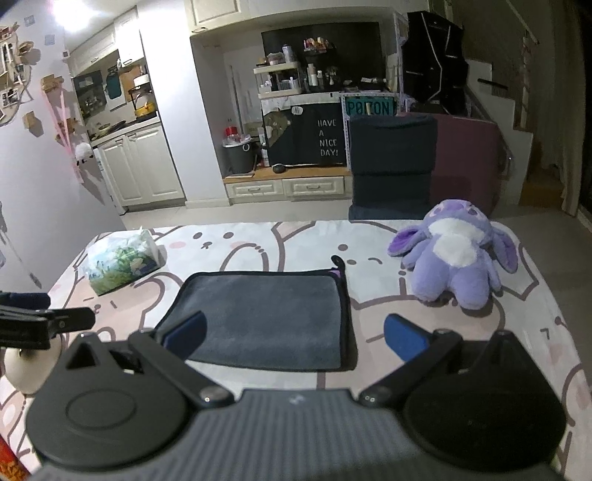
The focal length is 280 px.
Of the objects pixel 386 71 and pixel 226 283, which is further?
pixel 386 71

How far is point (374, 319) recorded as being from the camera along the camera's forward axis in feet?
1.290

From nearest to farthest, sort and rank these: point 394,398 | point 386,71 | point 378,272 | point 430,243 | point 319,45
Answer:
point 394,398, point 430,243, point 378,272, point 319,45, point 386,71

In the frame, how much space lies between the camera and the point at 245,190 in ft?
7.386

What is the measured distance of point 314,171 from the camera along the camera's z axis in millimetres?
2102

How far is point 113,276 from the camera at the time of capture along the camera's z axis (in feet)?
1.633

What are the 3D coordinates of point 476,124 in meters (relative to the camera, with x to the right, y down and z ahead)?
(1.158, -0.814, 1.355)

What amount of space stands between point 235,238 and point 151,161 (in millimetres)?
2144

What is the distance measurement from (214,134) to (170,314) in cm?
194.9

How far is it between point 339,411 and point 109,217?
1429 mm

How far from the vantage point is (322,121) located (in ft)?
6.125

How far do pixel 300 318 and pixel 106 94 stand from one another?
11.009ft

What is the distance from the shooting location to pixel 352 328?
388 mm

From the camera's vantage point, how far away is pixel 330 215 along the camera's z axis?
202.0cm

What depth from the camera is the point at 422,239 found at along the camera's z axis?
0.470m

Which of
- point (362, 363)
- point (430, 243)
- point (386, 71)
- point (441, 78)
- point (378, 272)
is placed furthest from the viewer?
point (386, 71)

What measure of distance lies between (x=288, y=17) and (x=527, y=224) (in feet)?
7.931

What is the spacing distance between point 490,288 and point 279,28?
2.304m

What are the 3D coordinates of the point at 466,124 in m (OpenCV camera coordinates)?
(1.085, -0.805, 1.372)

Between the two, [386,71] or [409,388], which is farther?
[386,71]

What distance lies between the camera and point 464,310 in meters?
0.372

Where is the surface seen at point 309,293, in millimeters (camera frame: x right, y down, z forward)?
(22, 69, 440)

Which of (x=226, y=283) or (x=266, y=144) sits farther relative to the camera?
(x=266, y=144)
